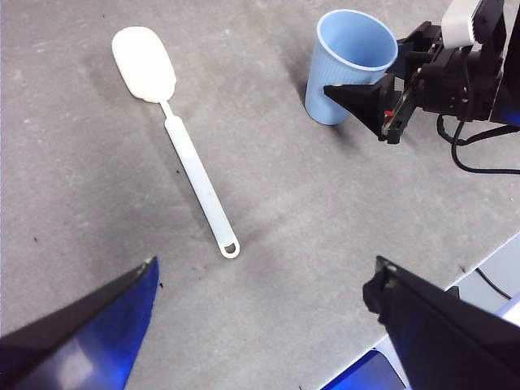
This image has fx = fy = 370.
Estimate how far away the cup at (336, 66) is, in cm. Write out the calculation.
Real span ≈ 7.4 cm
Edges: (311, 62), (382, 74)
Span in the image = √((382 - 311)² + (74 - 62)²) = 72 px
Distance from the camera = focal length · real span / span in the image = 370 · 7.4 / 72 = 38.0 cm
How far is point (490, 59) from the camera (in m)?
0.304
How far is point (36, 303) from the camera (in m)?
0.320
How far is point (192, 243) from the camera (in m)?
0.364
